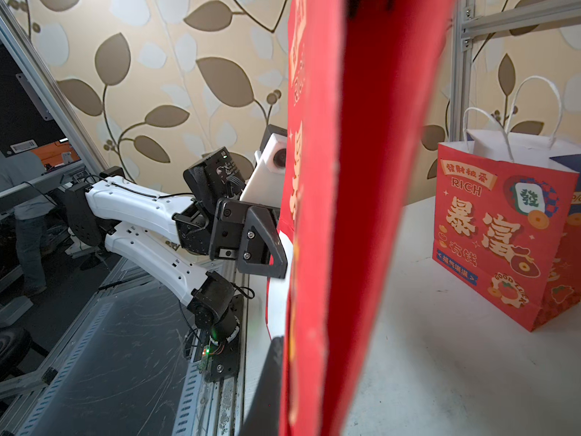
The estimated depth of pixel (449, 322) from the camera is eighteen inches.
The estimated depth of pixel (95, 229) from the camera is seventeen inches.
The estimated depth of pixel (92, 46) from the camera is twenty-three inches.
